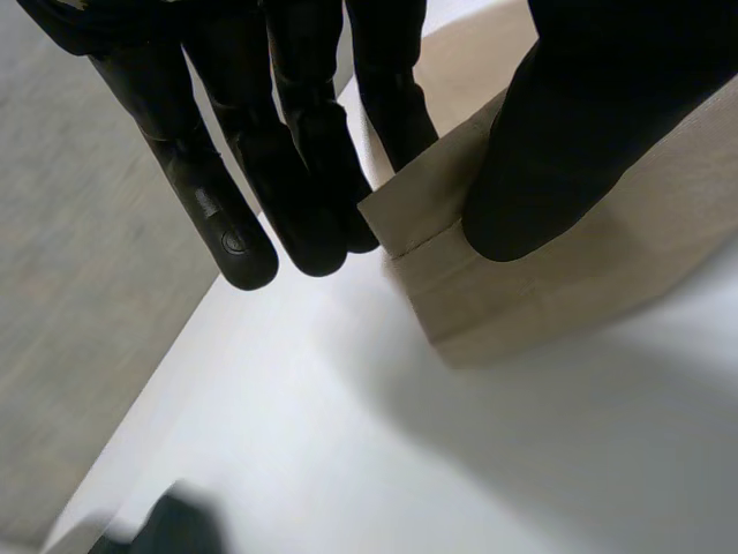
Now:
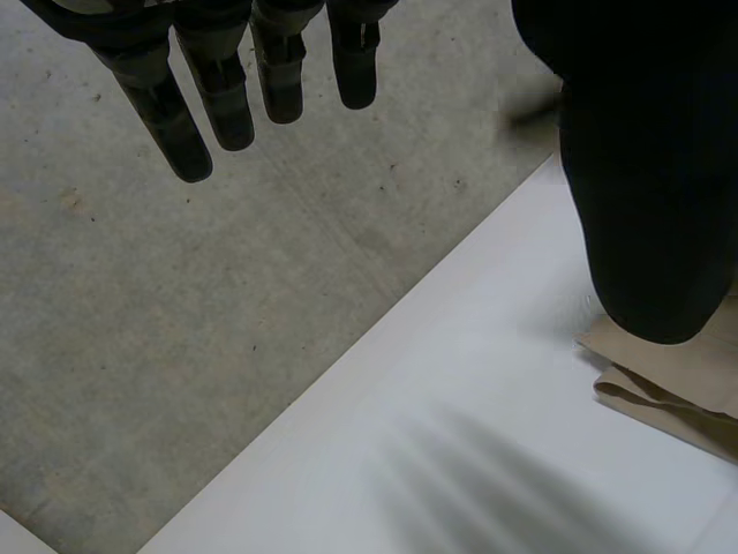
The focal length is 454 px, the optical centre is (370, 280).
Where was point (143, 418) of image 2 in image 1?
[14, 350]
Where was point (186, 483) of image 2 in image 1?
[104, 410]
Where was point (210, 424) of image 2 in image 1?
[112, 336]
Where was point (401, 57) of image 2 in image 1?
out of view
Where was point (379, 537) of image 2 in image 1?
[365, 389]
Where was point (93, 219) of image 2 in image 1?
out of view
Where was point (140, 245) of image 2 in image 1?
out of view
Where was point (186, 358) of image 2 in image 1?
[47, 261]
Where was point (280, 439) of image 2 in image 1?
[206, 328]
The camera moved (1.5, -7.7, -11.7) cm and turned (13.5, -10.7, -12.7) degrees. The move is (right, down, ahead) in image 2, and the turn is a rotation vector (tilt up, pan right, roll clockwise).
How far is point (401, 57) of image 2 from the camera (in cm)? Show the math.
In image 1: out of view, so can't triangulate
Depth by eye ≈ 72.2 cm
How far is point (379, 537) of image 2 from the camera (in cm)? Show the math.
In image 1: (365, 389)
Lens distortion: small
Without the rotation = (365, 389) rotated by (-13.5, 10.7, 12.7) degrees = (414, 518)
Shift in x = 414 - 379 = 35 px
Pixels from centre = 414 - 370 = 44 px
Depth = (focal length · move right - pixels from centre · move ahead) / shift = (454 · 1.5 - 44 · (-11.7)) / 35 = (681 - (-514.8)) / 35 = 1195.8 / 35 = 34.2 cm
